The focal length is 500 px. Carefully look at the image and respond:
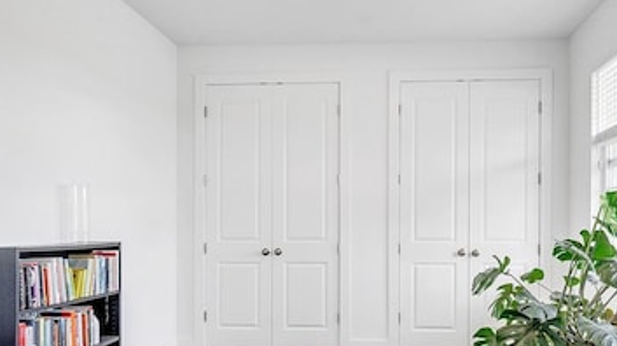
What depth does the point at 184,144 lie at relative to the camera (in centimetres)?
442

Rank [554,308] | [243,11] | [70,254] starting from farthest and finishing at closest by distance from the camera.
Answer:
[243,11] > [70,254] > [554,308]

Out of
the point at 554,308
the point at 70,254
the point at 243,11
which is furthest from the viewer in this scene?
the point at 243,11

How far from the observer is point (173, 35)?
14.0 ft

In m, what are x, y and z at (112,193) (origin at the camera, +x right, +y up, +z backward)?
(-1.23, -0.14, -3.42)

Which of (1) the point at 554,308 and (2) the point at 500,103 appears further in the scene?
(2) the point at 500,103

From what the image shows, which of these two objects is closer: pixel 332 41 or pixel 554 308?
pixel 554 308

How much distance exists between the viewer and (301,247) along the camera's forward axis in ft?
13.6

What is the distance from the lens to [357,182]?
13.5 ft

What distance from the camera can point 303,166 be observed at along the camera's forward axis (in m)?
4.21

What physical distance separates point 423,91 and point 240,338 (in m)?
2.53

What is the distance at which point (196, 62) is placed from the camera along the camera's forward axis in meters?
4.46

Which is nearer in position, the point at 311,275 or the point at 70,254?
the point at 70,254

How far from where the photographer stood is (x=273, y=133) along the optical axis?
4276 millimetres

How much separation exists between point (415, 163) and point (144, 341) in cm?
246

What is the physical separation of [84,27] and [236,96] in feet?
4.48

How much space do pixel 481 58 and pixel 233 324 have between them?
2.99m

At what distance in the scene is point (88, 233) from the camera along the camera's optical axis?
9.70ft

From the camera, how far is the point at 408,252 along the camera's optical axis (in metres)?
4.00

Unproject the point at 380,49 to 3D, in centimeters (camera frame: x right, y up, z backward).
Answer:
(61, 100, -418)

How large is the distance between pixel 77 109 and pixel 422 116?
2427mm

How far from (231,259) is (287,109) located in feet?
4.37

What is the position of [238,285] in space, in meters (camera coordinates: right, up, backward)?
(-0.57, -0.95, -4.22)
